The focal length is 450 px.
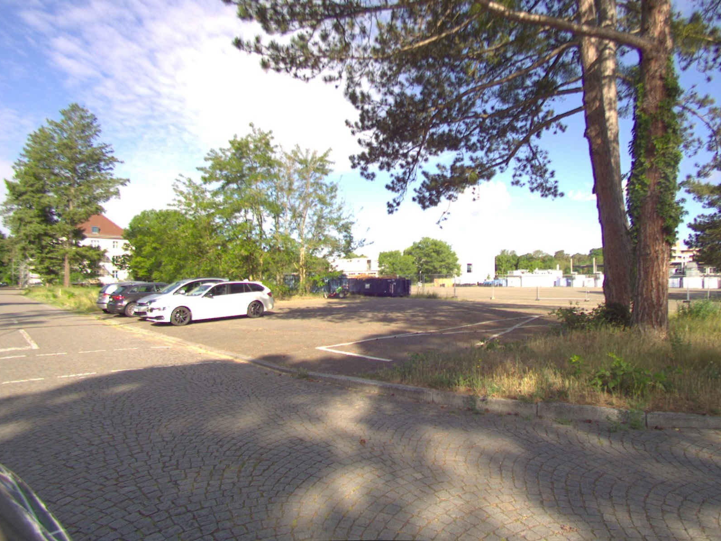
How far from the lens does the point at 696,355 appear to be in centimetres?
644

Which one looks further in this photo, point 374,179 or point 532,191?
point 532,191

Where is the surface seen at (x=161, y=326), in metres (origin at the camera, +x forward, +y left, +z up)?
(15.76, 6.83, -1.88)

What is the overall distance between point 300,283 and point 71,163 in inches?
2459

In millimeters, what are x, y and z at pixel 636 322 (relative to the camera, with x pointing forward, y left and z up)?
(10160, -6374, -1162)

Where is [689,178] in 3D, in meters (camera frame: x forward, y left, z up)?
(8.69, -6.53, 1.78)

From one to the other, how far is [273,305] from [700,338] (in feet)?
46.2

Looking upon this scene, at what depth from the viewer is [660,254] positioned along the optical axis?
8.85m

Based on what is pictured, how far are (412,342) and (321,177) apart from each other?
69.6 feet

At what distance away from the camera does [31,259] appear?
72569 mm

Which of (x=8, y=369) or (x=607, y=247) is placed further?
(x=607, y=247)

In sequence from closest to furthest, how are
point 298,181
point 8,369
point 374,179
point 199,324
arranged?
point 8,369, point 374,179, point 199,324, point 298,181

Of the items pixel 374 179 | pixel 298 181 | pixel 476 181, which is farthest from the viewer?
pixel 298 181

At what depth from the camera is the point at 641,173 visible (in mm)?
8965

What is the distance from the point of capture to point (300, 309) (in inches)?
847

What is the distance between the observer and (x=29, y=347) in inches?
413

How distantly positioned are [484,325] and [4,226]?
86366 millimetres

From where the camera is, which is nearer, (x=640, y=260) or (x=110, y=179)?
(x=640, y=260)

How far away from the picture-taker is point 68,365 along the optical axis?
26.8 ft

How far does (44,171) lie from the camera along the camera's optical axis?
72777 mm

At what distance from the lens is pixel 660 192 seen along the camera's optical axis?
8.75m

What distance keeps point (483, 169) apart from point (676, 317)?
6307mm

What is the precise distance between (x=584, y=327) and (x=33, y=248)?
278 ft
